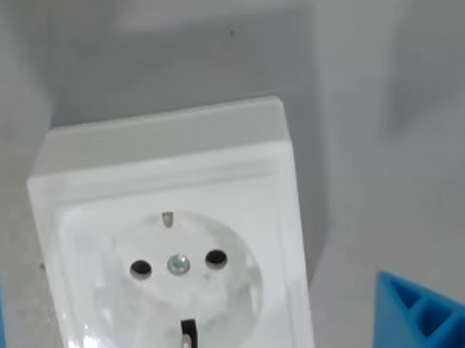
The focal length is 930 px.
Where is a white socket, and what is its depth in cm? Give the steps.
Position in the image: (169, 217)
Edge pixels: (46, 272), (300, 236)
Apparent size = √((300 − 46)² + (272 − 236)²) = 257 px
True size ≈ 6.0 cm
Depth = focal length × true size ÷ apparent size = 930 × 6.0 ÷ 257 = 21.7 cm
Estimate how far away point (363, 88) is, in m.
0.249
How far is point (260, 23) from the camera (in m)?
0.243
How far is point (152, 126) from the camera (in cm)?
24.0
